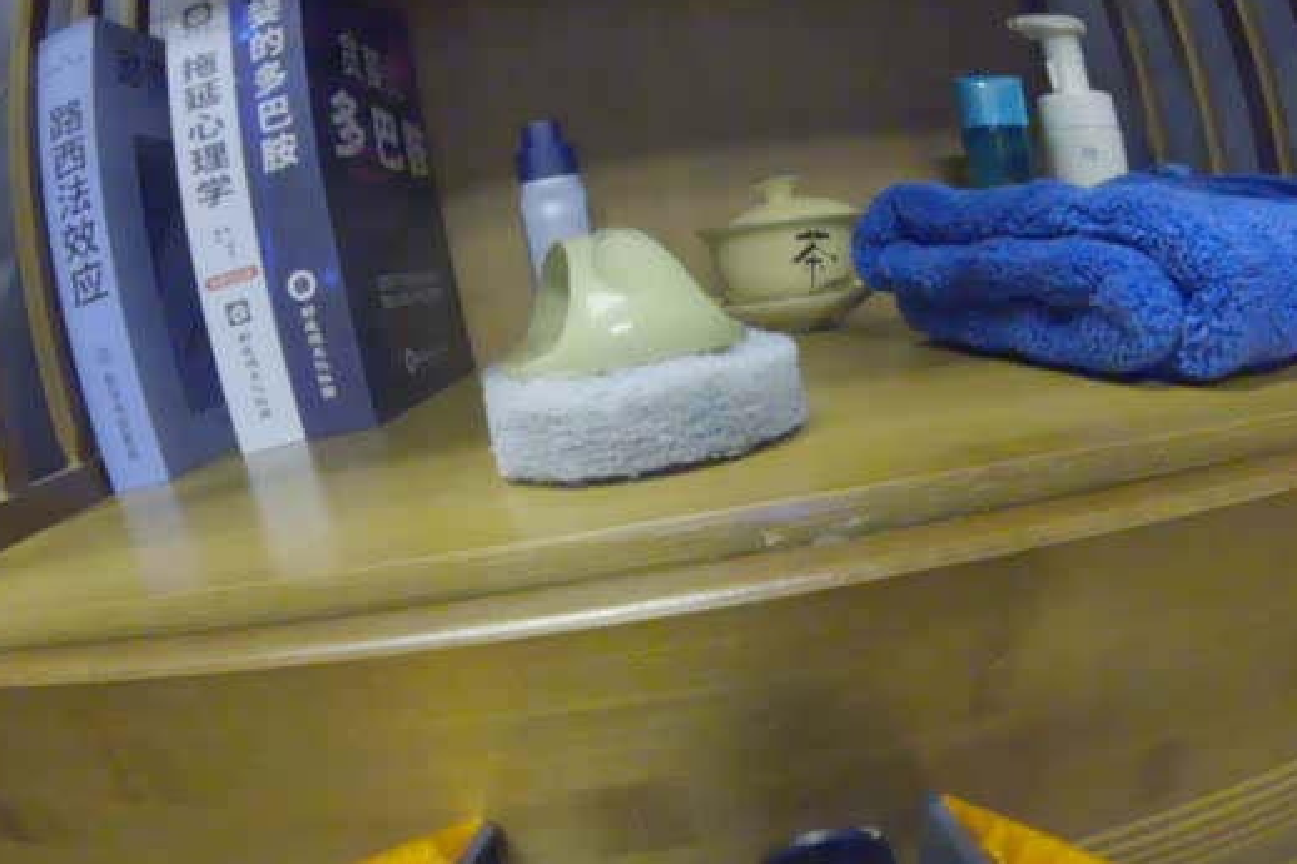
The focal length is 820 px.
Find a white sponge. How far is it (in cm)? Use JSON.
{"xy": [659, 416], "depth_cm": 17.2}
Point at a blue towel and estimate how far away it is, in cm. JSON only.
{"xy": [1173, 271], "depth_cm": 16.2}
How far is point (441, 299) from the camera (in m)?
0.412
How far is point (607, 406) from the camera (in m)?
0.170
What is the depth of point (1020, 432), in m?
0.162
